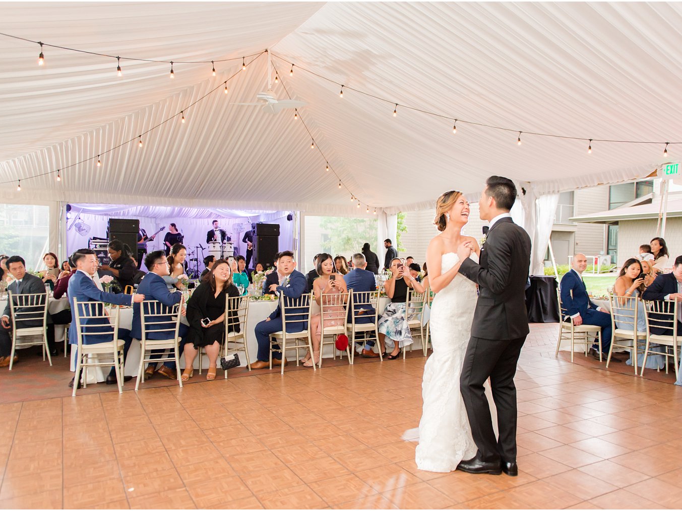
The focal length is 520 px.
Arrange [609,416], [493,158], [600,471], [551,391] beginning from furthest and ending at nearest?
1. [493,158]
2. [551,391]
3. [609,416]
4. [600,471]

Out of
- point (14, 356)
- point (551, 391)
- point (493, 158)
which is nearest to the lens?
point (551, 391)

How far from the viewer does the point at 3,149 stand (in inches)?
305

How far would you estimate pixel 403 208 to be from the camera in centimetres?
1494

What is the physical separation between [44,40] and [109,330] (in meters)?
2.70

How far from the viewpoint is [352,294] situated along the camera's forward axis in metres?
6.26

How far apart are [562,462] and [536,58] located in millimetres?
3634

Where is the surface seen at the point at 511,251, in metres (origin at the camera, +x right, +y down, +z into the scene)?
(0.95, -0.02, 2.86)

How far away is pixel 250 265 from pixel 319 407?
36.2 feet

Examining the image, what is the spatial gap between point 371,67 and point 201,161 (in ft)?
18.4

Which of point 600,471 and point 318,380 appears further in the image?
point 318,380

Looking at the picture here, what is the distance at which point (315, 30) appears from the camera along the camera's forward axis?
5783 millimetres

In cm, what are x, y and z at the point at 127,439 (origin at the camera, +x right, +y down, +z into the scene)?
(-151, 130, 371)

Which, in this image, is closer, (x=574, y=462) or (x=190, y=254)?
(x=574, y=462)

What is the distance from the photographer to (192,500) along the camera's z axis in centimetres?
276

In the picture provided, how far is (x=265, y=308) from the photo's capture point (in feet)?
20.7

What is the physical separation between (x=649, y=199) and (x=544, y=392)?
42.8ft

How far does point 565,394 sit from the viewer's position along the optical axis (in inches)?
193

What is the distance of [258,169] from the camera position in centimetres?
1149

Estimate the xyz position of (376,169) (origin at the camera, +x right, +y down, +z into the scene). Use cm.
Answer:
(78, -188, 1128)

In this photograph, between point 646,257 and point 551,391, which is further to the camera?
point 646,257

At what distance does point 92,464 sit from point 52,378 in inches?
107

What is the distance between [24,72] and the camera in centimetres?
464
